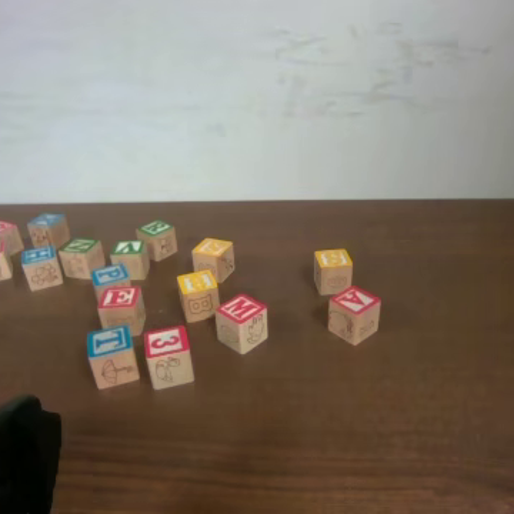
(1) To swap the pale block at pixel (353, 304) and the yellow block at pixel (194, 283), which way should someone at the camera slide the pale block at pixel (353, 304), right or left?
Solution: left
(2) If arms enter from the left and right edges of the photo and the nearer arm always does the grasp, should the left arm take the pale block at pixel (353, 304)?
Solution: no
